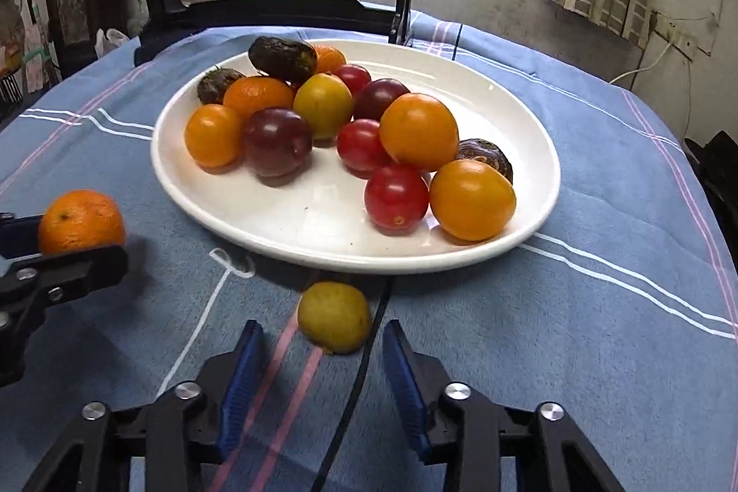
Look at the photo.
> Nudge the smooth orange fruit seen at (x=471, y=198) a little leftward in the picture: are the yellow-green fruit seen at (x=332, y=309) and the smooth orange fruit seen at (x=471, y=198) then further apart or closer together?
Closer together
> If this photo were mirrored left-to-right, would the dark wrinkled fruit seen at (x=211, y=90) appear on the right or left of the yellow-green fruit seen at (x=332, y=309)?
Right
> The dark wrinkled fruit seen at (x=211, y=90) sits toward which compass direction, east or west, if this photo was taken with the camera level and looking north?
West
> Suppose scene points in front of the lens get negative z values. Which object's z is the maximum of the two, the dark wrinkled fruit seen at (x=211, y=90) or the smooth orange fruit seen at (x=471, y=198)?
The smooth orange fruit
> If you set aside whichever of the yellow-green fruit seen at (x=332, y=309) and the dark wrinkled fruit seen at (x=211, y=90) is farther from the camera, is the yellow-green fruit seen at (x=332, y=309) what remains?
Yes
